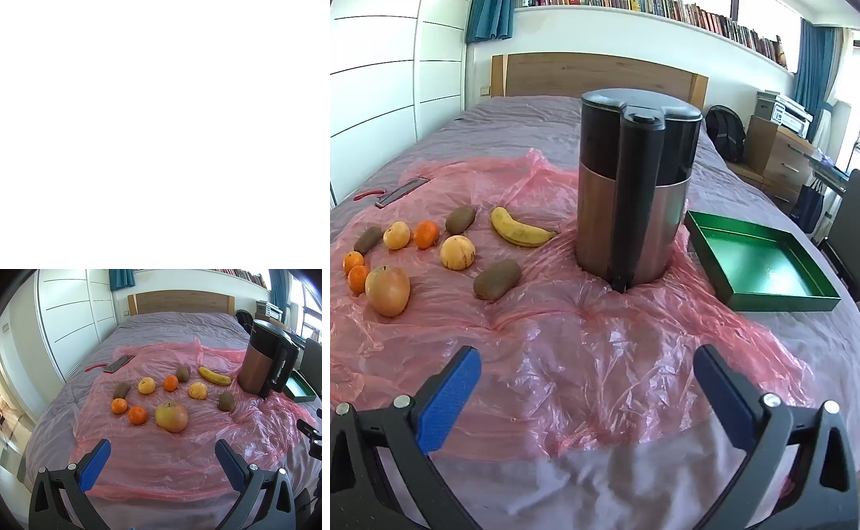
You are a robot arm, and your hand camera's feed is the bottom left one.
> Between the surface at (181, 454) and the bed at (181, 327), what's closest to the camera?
From the camera's viewpoint, the closer of the surface at (181, 454) and the bed at (181, 327) is the surface at (181, 454).
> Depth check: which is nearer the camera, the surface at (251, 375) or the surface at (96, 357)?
Of the surface at (251, 375) and the surface at (96, 357), the one in front from the camera's view is the surface at (251, 375).
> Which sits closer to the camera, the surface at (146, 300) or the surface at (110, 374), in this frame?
The nearer to the camera, of the surface at (146, 300) and the surface at (110, 374), is the surface at (110, 374).
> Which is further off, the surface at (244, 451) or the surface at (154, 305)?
Between the surface at (244, 451) and the surface at (154, 305), the object deeper in the scene is the surface at (154, 305).
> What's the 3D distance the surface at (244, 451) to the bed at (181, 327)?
A string stretched from the surface at (244, 451) to the bed at (181, 327) would measure 42 inches.
